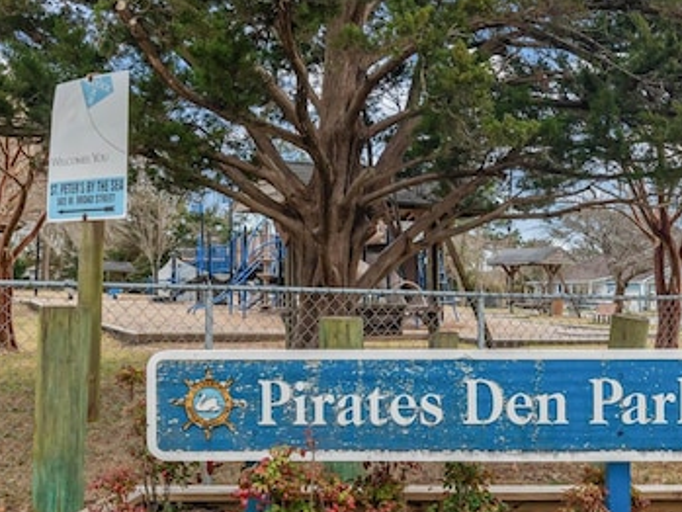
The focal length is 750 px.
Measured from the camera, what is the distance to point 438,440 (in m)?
2.81

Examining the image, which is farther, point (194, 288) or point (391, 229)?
point (391, 229)

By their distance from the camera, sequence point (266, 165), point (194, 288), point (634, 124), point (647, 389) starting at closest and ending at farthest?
point (647, 389) < point (194, 288) < point (634, 124) < point (266, 165)

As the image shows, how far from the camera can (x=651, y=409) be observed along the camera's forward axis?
2.71 m

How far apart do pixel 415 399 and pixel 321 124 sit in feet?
17.5

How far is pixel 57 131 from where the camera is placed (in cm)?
481

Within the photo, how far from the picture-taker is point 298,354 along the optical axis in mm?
2889

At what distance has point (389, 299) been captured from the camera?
46.3 feet

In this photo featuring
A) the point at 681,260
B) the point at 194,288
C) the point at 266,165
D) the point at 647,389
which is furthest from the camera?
the point at 681,260

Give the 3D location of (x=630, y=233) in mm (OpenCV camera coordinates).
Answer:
(11497, -882, 29287)

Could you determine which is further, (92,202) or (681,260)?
(681,260)

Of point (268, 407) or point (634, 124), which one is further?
point (634, 124)

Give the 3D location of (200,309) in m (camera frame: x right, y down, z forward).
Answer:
(-3.61, 1.41, 19.53)

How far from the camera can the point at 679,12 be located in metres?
6.12

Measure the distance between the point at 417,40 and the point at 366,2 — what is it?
0.72 m

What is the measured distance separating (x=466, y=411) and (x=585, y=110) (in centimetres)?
494

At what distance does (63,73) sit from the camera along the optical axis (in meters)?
5.92

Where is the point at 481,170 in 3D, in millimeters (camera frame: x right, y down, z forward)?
(1344, -802, 7129)

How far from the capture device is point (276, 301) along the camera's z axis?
63.8ft

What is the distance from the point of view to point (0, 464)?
521 centimetres

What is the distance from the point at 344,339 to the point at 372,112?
6872 mm

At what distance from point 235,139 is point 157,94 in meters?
2.52

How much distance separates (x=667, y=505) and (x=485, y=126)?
121 inches
